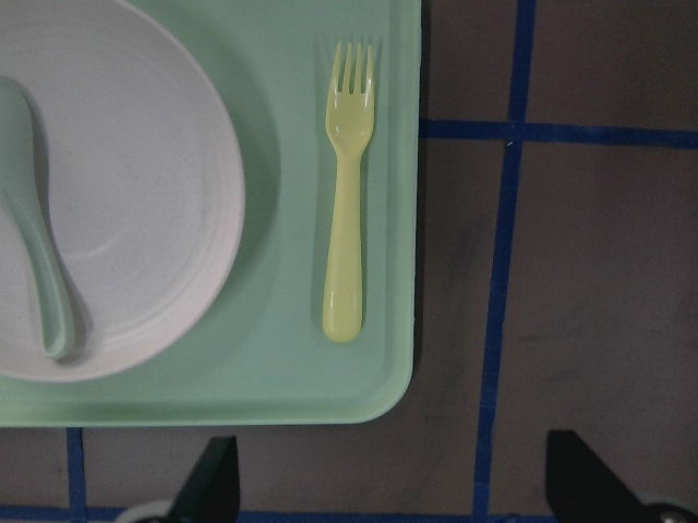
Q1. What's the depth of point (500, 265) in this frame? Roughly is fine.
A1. 11 inches

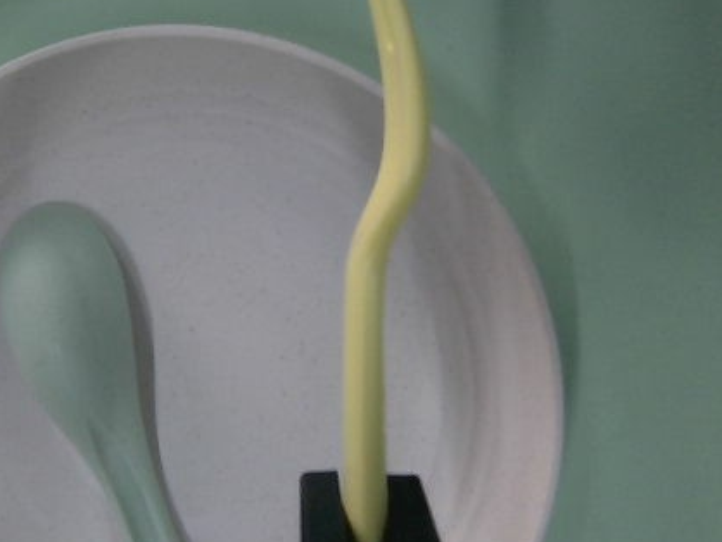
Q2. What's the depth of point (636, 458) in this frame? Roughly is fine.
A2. 9 inches

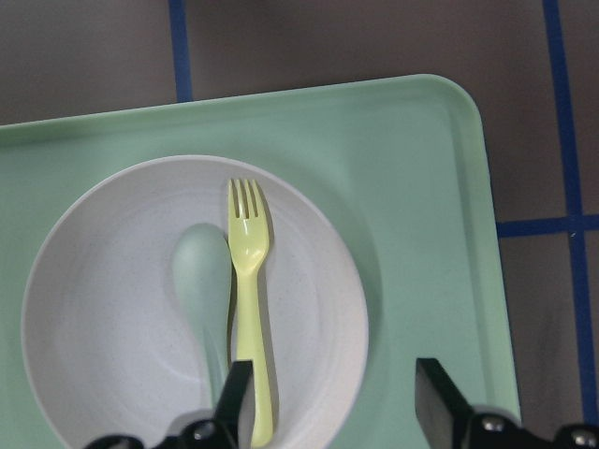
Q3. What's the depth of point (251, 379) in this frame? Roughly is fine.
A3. 6 inches

